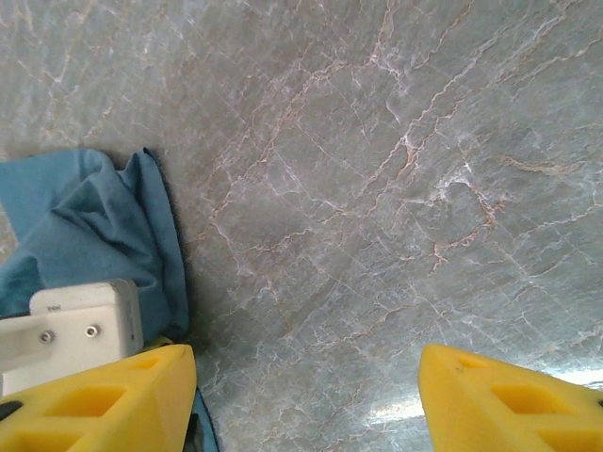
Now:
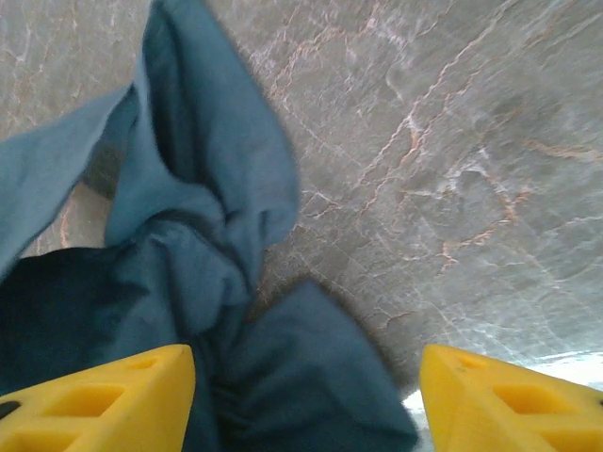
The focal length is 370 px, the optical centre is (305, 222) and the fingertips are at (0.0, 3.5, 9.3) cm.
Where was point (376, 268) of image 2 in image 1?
[376, 268]
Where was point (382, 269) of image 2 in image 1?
[381, 268]
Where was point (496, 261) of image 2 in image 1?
[479, 260]
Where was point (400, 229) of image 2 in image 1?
[398, 232]
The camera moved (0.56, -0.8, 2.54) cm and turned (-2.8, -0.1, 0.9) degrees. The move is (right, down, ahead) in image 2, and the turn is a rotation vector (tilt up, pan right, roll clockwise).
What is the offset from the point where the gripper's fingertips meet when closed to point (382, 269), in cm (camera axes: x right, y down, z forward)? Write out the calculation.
Match in image 1: (381, 268)
Lens distortion: small
Corrected for the turn = (381, 268) rotated by (2.8, 0.1, -0.9) degrees = (382, 249)
Disparity in y = 249 - 269 = -20 px
Pixels from centre = 249 - 222 = 27 px
Depth = (focal length * move down - pixels from centre * move ahead) / disparity = (370 * (-0.8) - 27 * 2.54) / (-20) = (-296 - 68.58) / (-20) = -364.58 / (-20) = 18.2 cm
Right of the camera = (x - centre x) * depth / focal length = (382 - 305) * 18.2 / 370 = 3.8 cm
Down from the camera = (y - centre y) * depth / focal length = (269 - 222) * 18.2 / 370 = 2.3 cm
Offset = (right, down, depth) - fingertips = (3.8, 2.3, 18.2) - (0.0, 3.5, 9.3) = (3.8, -1.2, 8.9) cm
Would the fingertips close on that exact spot? no
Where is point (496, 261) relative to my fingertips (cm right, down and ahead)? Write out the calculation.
Match in image 1: (479, 260)
Lens distortion: small
Corrected for the turn = (479, 260) rotated by (2.8, 0.1, -0.9) degrees = (480, 239)
Disparity in y = 239 - 261 = -22 px
Pixels from centre = 239 - 222 = 17 px
Depth = (focal length * move down - pixels from centre * move ahead) / disparity = (370 * (-0.8) - 17 * 2.54) / (-22) = (-296 - 43.18) / (-22) = -339.18 / (-22) = 15.4 cm
Right of the camera = (x - centre x) * depth / focal length = (496 - 305) * 15.4 / 370 = 7.9 cm
Down from the camera = (y - centre y) * depth / focal length = (261 - 222) * 15.4 / 370 = 1.6 cm
Offset = (right, down, depth) - fingertips = (7.9, 1.6, 15.4) - (0.0, 3.5, 9.3) = (7.9, -1.9, 6.1) cm
Would the fingertips close on that exact spot? no
